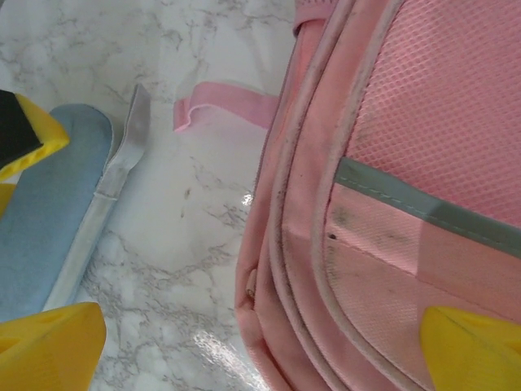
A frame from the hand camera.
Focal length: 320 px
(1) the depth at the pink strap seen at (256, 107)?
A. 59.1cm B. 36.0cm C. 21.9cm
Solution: C
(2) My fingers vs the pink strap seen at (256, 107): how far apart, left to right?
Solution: 0.5cm left
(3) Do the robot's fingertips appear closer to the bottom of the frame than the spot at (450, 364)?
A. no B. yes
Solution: A
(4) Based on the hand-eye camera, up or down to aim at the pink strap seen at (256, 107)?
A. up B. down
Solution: A
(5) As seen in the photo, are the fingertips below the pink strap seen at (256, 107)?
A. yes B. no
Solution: A
